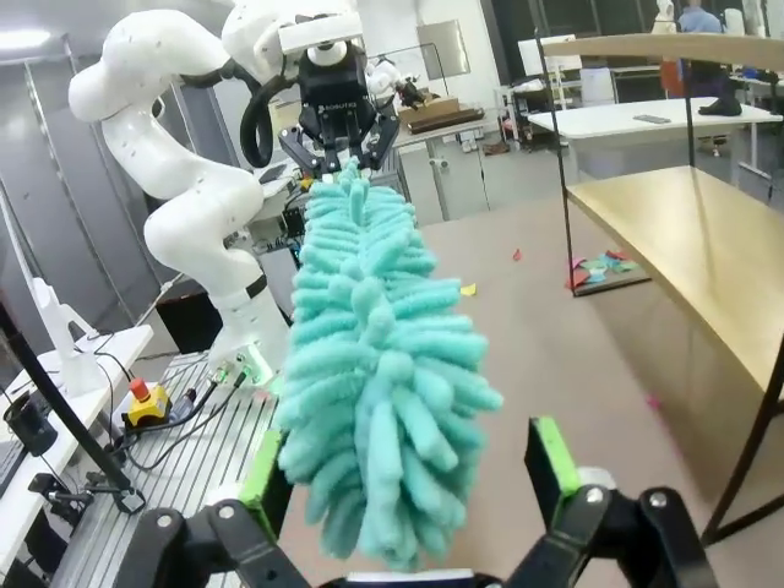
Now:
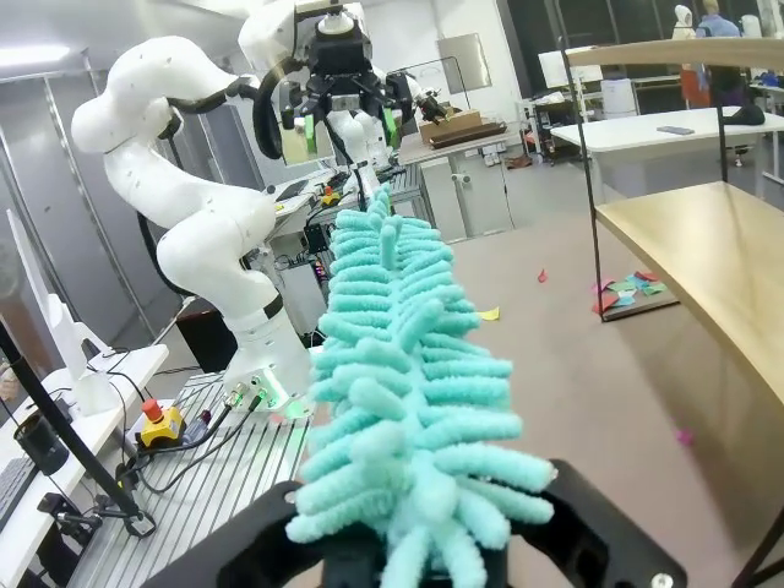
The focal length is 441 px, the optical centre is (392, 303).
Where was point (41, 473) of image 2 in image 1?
[30, 454]
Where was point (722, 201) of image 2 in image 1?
[688, 183]
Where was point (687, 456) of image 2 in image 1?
[656, 418]
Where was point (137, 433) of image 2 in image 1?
[124, 413]
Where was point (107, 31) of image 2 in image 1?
[88, 16]
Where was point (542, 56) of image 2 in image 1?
[521, 44]
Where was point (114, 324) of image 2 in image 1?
[94, 309]
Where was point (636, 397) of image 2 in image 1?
[606, 365]
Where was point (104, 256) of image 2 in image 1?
[83, 242]
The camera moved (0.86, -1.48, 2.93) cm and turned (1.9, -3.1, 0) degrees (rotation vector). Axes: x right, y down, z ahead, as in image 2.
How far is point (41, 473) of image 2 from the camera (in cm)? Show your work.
Same point in image 1: (30, 454)
Lens distortion: too large to triangulate
Estimated depth ≈ 63.7 cm
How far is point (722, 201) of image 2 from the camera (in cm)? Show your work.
Same point in image 1: (688, 183)
Lens distortion: too large to triangulate
Estimated depth ≈ 39.3 cm
